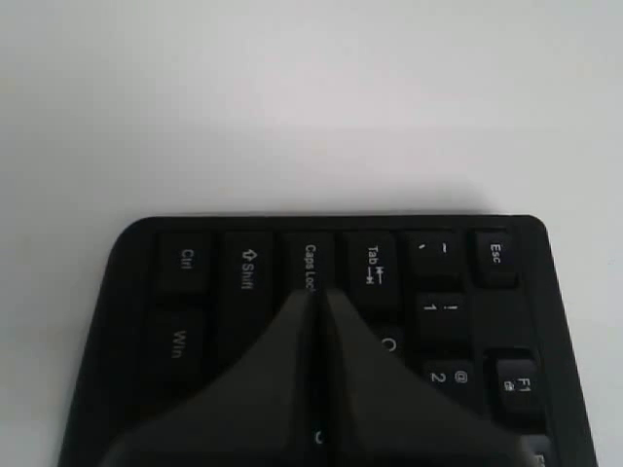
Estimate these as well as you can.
the keyboard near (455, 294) side relative to gripper (left/right): right
fingers to the keyboard forward along the approach axis (inches): 1.0
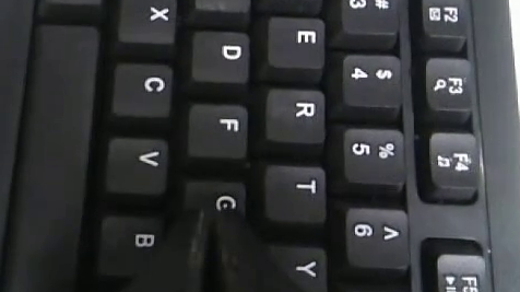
the keyboard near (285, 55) side relative to gripper (left/right): right
fingers to the keyboard forward along the approach axis (inches): 1.3
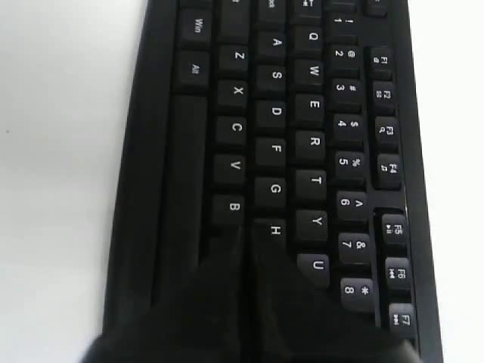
the keyboard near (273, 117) side relative to gripper (left/right): right
fingers to the keyboard forward along the approach axis (inches): 3.0
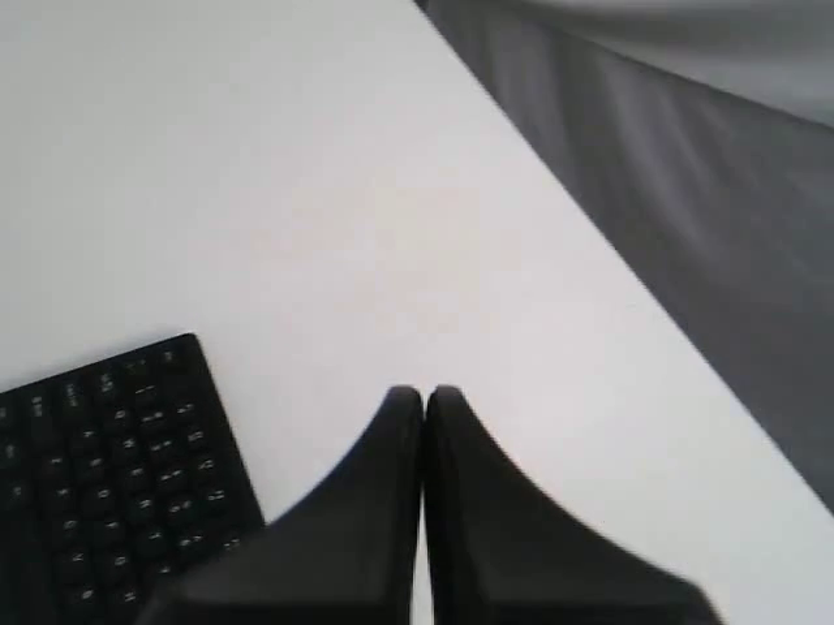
the keyboard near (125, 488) side relative to gripper (left/right): left
fingers to the keyboard forward along the approach axis (inches): 8.0
